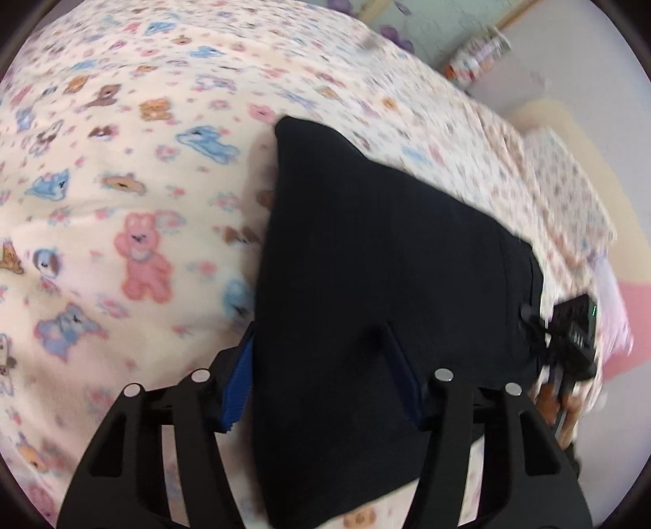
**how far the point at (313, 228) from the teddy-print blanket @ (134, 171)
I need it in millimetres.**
~129 millimeters

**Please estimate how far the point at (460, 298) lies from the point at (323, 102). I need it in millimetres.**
~256 millimeters

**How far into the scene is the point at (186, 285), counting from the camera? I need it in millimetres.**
~108 millimeters

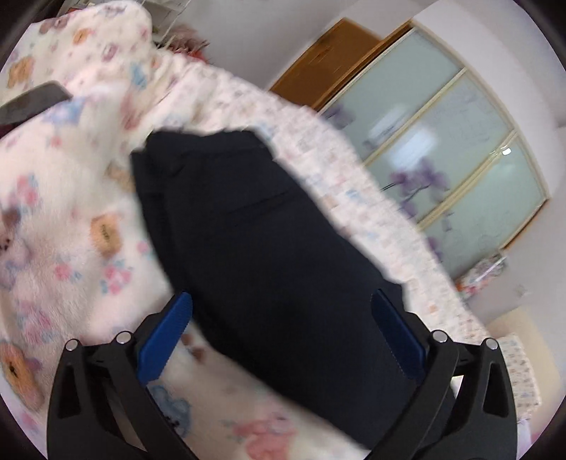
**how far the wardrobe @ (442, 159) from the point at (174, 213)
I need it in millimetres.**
~2270 millimeters

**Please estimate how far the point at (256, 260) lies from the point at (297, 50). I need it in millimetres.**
~3119 millimeters

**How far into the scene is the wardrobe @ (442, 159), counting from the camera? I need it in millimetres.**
~1583 millimeters

